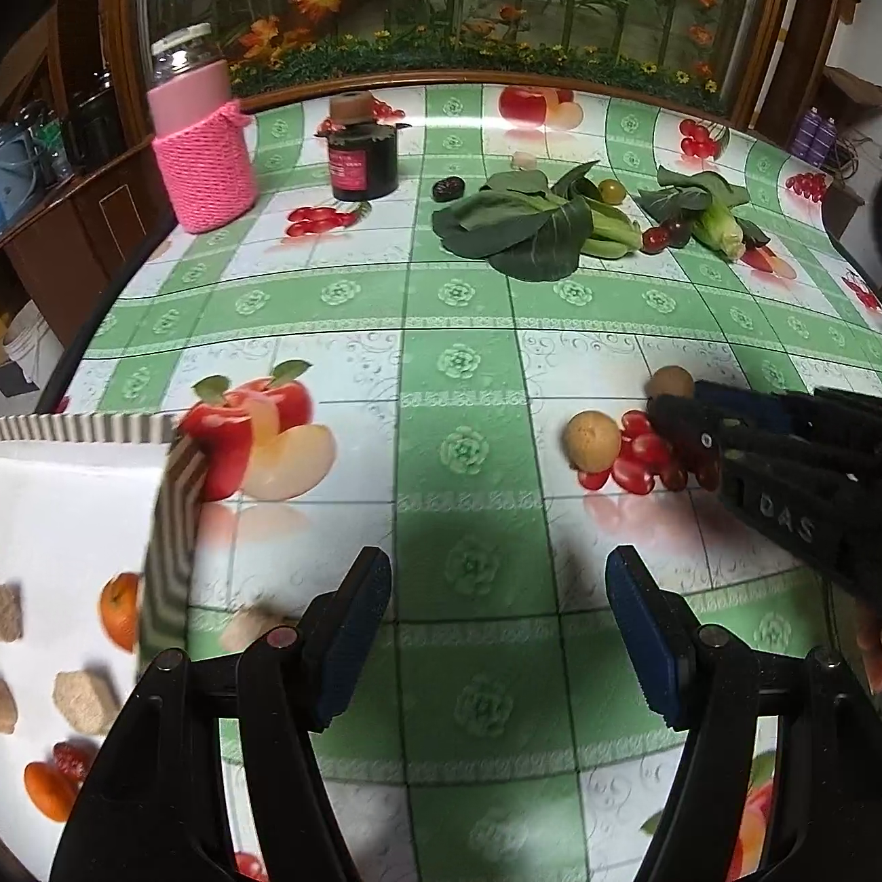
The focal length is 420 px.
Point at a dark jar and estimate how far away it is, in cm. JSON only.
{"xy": [361, 145], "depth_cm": 23.8}
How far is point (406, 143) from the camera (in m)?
0.337
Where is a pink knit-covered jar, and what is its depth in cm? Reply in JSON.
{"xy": [203, 160], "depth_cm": 19.9}
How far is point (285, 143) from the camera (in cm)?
32.2
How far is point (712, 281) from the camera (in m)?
0.266
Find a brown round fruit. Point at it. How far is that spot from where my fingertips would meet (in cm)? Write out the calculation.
Where the fingertips would meet: at (497, 553), depth ≈ 13.1 cm
Brown round fruit: at (591, 436), depth ≈ 15.9 cm
Forward = object depth − fingertip depth = 15.9 − 13.1 = 2.8 cm
Right of the fingertips ≈ 3.6 cm
Down from the fingertips ≈ -3.8 cm
Total distance = √(forward² + right² + down²) = √(2.8² + 3.6² + (-3.8)²) = 5.9 cm
